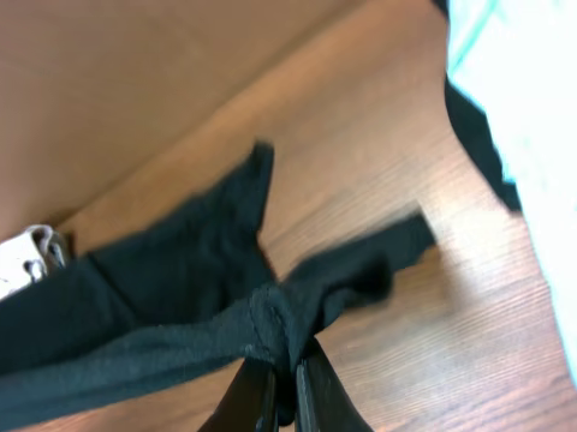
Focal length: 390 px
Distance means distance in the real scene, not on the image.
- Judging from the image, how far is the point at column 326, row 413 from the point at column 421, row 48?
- About 558 mm.
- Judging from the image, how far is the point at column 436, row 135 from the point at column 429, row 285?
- approx 186 mm
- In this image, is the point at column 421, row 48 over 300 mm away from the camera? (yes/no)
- yes
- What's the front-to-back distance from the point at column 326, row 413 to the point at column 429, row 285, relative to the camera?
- About 393 mm further away.
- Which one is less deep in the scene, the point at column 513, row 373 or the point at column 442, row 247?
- Going with the point at column 513, row 373.
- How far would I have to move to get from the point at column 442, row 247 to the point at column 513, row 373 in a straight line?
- About 145 mm, straight-line.
